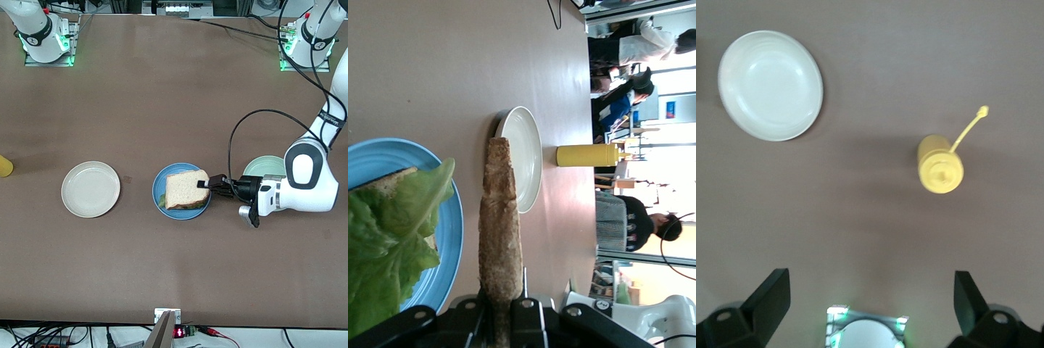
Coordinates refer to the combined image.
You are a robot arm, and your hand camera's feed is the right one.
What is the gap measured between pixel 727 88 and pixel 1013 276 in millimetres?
722

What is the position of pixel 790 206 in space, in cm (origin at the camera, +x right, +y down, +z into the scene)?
(-17.5, 7.2, 63.9)

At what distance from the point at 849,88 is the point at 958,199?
0.32 metres

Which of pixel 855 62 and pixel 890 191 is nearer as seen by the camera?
pixel 855 62

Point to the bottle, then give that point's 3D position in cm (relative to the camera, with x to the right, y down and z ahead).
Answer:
(941,171), at (10.1, -0.4, 38.9)

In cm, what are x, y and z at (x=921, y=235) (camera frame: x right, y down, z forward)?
(11.5, 13.7, 61.3)

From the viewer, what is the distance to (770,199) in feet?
2.11

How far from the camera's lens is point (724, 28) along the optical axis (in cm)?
54.9

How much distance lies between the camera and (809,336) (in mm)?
746

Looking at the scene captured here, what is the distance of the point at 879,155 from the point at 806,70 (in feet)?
0.70

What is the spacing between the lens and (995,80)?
1.632ft

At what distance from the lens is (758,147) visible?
1.999ft

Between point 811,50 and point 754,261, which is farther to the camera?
point 754,261

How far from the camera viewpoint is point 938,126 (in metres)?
0.54

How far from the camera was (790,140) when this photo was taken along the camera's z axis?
0.59 m

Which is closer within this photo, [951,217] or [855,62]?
[855,62]

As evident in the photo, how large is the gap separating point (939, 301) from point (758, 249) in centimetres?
45.3

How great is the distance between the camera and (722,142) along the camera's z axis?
61.9 centimetres
